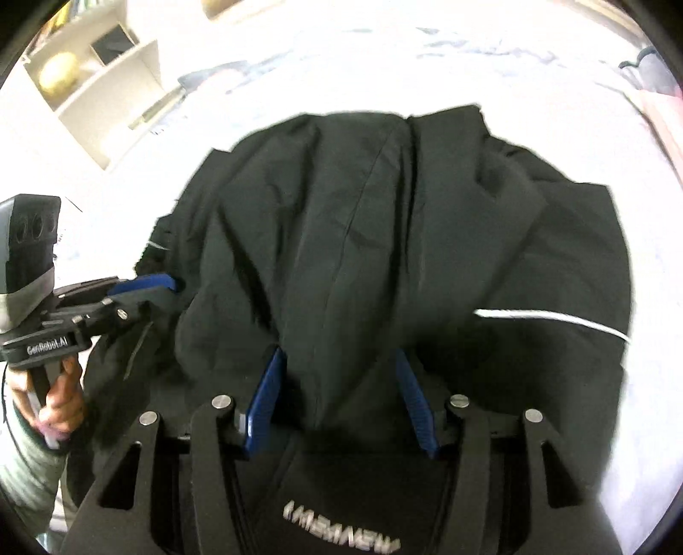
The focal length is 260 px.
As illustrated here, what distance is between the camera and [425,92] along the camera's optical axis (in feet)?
1.002

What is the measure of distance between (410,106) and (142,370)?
44.0cm

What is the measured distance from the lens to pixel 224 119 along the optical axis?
445 mm

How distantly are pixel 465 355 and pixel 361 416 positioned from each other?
0.063 m

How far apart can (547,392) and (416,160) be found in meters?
0.162

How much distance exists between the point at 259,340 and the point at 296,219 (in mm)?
77

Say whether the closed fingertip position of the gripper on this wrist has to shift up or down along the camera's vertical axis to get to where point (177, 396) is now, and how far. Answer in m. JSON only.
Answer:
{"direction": "down", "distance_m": 0.051}

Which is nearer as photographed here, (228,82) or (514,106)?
(514,106)

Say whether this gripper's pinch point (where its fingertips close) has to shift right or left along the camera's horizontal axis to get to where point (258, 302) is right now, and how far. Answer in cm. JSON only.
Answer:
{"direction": "left", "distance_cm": 5.1}

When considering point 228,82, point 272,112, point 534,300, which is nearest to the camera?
point 534,300

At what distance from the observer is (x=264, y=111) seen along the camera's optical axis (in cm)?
40.0

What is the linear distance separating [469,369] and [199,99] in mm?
1081

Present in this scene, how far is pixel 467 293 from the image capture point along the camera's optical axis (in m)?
0.127

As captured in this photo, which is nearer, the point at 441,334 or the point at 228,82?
the point at 441,334

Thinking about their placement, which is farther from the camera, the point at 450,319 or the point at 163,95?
the point at 163,95

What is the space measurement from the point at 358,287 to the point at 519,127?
297mm

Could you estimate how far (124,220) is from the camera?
1.293ft

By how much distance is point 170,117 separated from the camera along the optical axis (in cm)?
69.4

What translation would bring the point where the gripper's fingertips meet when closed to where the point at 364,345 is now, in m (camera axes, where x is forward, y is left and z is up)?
(-0.001, -0.011, 0.005)

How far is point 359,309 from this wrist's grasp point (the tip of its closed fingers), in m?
0.025

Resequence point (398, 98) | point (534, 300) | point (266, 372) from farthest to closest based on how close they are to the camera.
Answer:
1. point (398, 98)
2. point (534, 300)
3. point (266, 372)

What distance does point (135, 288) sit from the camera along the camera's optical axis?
159mm

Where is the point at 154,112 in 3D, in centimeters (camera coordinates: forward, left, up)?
(70.9, 77.4, 70.8)

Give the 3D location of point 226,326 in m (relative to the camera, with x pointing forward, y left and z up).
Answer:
(0.151, 0.070, -0.027)

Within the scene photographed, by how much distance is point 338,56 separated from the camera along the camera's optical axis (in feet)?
1.514

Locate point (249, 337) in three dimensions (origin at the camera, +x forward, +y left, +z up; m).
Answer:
(0.148, 0.054, -0.033)

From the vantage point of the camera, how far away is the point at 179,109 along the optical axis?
2.332 feet
